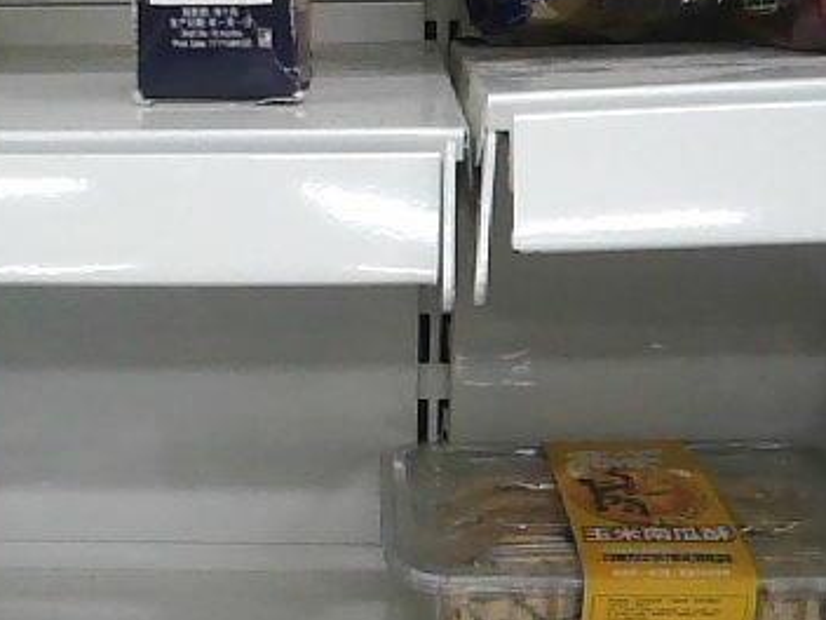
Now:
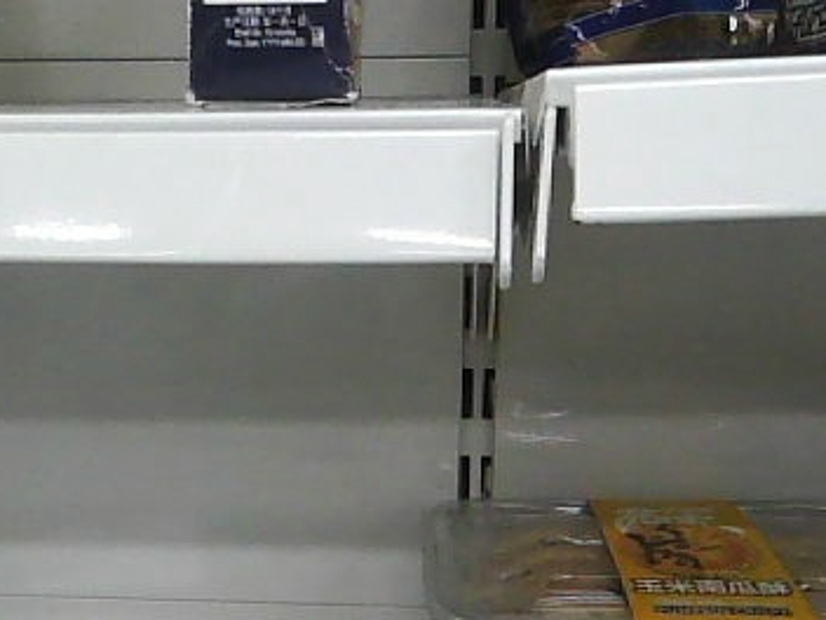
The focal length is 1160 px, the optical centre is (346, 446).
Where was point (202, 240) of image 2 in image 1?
[153, 262]
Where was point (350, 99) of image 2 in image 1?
[298, 98]
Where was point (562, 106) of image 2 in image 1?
[502, 131]
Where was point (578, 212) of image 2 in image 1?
[517, 242]
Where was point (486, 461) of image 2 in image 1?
[444, 404]
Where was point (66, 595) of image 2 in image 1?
[33, 538]
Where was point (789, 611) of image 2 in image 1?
[730, 557]
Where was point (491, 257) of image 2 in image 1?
[435, 278]
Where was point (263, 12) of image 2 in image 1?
[209, 13]
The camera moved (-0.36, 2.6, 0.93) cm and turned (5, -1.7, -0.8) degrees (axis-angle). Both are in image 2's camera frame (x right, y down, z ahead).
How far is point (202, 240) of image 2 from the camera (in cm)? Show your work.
In image 1: (153, 262)
Lens distortion: small
With the camera's turn undone = (153, 262) rotated by (-5, 1.7, 0.8) degrees = (192, 363)
Disparity in y = 363 - 240 = 123 px
Pixels from centre = 363 - 446 = -83 px
Depth = (focal length * move down - pixels from centre * move ahead) / disparity = (1160 * 2.6 - (-83) * 0.93) / 123 = (3016 - (-77.19)) / 123 = 3093.19 / 123 = 25.1 cm
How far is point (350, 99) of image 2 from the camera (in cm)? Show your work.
In image 1: (298, 98)
Lens distortion: small
With the camera's turn undone = (298, 98) rotated by (-5, 1.7, 0.8) degrees = (337, 206)
Disparity in y = 206 - 99 = 107 px
Pixels from centre = 206 - 446 = -240 px
Depth = (focal length * move down - pixels from centre * move ahead) / disparity = (1160 * 2.6 - (-240) * 0.93) / 107 = (3016 - (-223.2)) / 107 = 3239.2 / 107 = 30.3 cm
